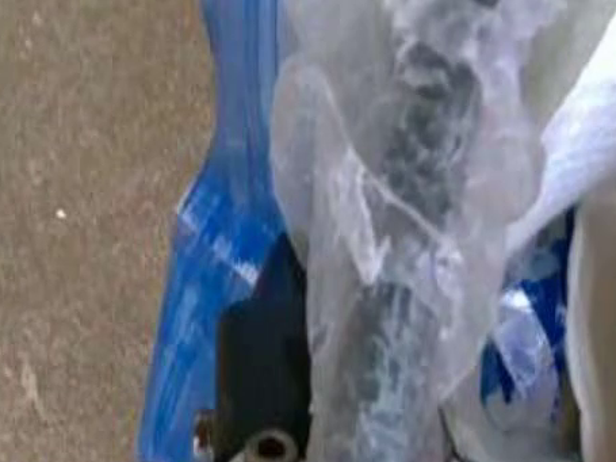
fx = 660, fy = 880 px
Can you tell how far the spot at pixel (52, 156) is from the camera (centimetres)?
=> About 39.6 cm
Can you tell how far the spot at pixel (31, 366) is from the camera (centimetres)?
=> About 37.2 cm
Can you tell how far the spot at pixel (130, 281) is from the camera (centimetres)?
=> About 39.0 cm
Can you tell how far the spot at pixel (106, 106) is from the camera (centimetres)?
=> About 40.6 cm
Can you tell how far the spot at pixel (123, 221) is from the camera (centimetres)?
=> About 39.6 cm
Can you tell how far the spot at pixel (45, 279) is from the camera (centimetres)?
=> About 38.2 cm
